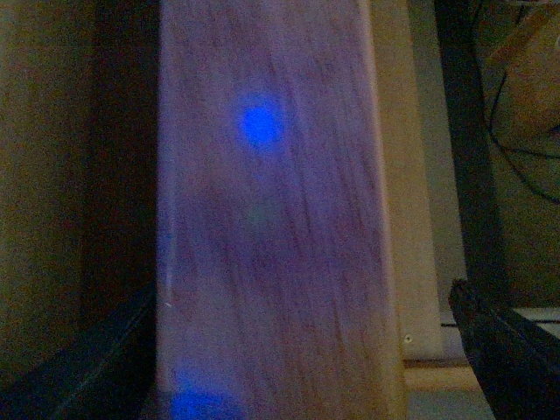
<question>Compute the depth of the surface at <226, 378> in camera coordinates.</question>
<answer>7.0 cm</answer>
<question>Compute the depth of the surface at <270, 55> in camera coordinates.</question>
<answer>7.7 cm</answer>
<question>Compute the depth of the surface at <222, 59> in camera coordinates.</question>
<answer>7.6 cm</answer>
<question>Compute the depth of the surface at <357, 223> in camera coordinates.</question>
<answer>7.4 cm</answer>
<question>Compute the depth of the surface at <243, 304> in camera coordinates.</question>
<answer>7.2 cm</answer>
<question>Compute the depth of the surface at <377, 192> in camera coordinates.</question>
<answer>7.5 cm</answer>
